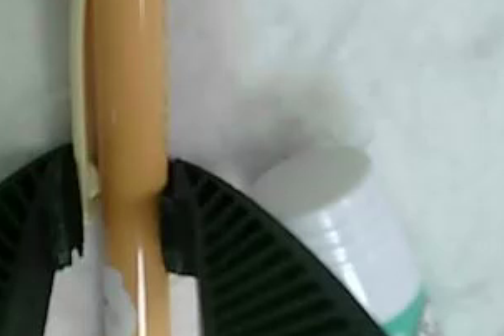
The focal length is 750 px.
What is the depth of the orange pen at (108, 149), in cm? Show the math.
Actual size: about 1.5 cm
Edges: (76, 150), (167, 149)
Size in the image = sqrt((167 - 76)^2 + (150 - 149)^2) = 91 px
Depth = focal length * actual size / size in the image = 750 * 1.5 / 91 = 12.4 cm
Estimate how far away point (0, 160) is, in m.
0.127
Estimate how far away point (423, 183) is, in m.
0.136
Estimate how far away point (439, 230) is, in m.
0.138
